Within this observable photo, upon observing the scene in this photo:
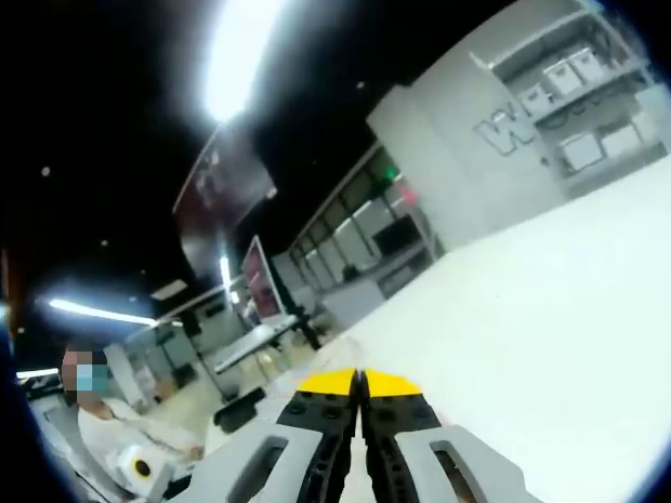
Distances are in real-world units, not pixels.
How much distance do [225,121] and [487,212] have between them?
264.3cm

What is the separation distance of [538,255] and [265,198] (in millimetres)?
676

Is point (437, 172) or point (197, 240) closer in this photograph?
point (197, 240)

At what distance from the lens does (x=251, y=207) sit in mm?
588

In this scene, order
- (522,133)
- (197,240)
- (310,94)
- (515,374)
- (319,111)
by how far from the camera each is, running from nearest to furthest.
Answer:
(515,374) → (197,240) → (522,133) → (310,94) → (319,111)

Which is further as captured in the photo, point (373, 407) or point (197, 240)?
point (197, 240)

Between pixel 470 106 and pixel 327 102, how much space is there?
5.539 feet

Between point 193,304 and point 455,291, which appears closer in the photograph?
point 455,291

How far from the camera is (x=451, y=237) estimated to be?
2.472 meters

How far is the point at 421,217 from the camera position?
2.647 m

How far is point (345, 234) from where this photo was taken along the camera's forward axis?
4573mm

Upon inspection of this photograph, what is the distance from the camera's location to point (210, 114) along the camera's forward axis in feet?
5.646

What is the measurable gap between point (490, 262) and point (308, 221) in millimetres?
4724

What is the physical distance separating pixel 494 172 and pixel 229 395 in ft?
15.385

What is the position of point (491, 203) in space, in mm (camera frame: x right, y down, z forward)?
(1754, -572, 2136)

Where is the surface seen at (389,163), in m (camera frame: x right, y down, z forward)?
(0.817, -1.386, 3.360)

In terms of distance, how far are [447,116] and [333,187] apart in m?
2.606

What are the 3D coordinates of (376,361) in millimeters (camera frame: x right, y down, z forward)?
(75, 211, 400)

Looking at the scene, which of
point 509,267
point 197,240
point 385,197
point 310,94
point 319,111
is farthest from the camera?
point 385,197

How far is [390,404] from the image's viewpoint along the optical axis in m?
0.072

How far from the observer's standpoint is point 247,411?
39.0cm

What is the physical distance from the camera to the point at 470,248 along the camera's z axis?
2.890 feet

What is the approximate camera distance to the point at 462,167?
7.169 feet
